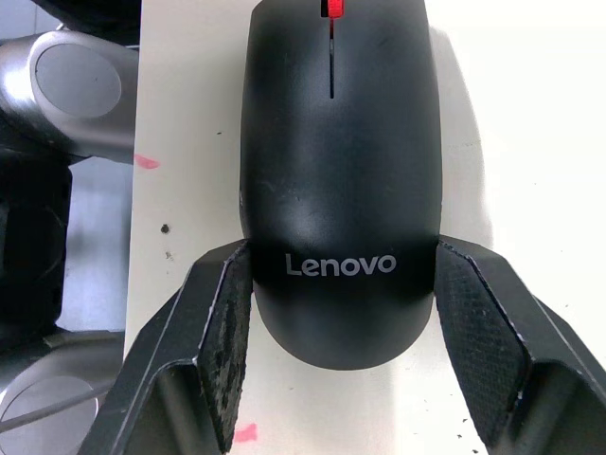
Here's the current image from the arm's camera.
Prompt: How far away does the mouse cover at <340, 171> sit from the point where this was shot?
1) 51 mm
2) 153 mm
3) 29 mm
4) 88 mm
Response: 4) 88 mm

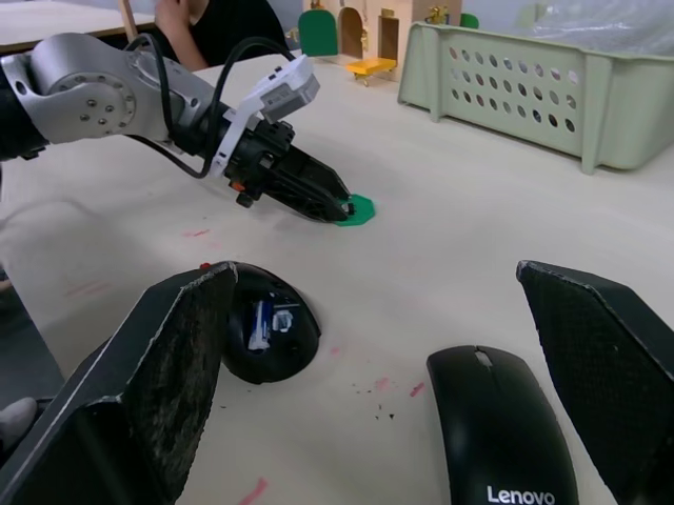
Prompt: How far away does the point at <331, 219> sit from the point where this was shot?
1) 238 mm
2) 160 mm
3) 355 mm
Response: 3) 355 mm

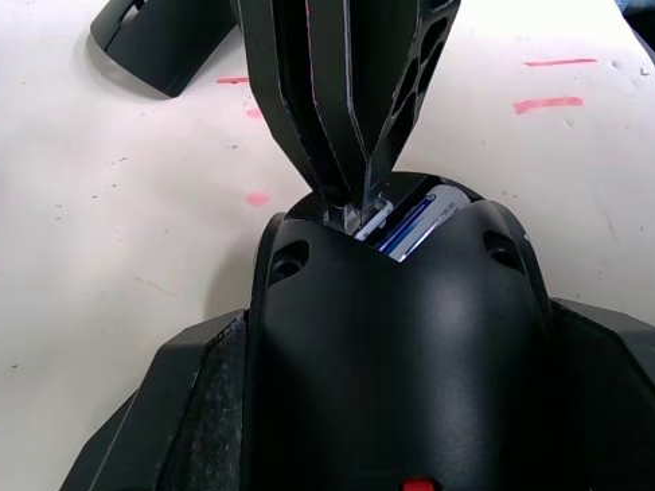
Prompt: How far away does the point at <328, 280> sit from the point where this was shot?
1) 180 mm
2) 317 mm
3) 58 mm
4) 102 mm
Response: 4) 102 mm

